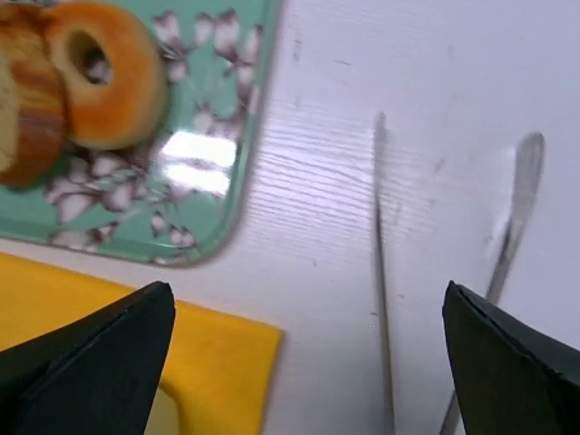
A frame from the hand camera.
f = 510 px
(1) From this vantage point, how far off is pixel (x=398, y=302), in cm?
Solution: Along the camera's viewing axis, pixel (x=398, y=302) is 33.4 centimeters out.
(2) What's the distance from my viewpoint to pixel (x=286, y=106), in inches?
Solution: The z-distance from the camera to pixel (x=286, y=106) is 13.8 inches.
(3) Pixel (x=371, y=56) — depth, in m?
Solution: Along the camera's viewing axis, pixel (x=371, y=56) is 0.350 meters out.
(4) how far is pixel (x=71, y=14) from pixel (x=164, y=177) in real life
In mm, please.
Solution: The 3D distance between pixel (x=164, y=177) and pixel (x=71, y=14) comes to 113 millimeters.
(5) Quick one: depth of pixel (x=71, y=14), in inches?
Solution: The depth of pixel (x=71, y=14) is 12.9 inches.
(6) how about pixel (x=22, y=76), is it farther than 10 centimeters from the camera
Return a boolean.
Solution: true
